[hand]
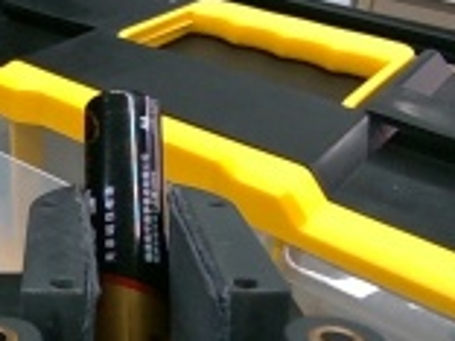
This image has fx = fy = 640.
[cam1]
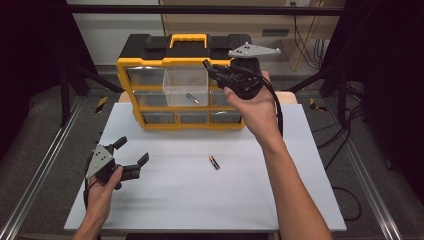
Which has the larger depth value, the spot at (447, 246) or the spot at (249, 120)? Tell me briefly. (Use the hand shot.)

The spot at (249, 120), by depth.

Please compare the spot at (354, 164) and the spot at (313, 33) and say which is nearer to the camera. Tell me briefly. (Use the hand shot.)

The spot at (354, 164), by the look of it.

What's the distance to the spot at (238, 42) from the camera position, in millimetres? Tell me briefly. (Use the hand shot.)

I'd estimate 326 mm.

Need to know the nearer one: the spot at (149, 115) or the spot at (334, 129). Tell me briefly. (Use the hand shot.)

The spot at (149, 115) is closest.

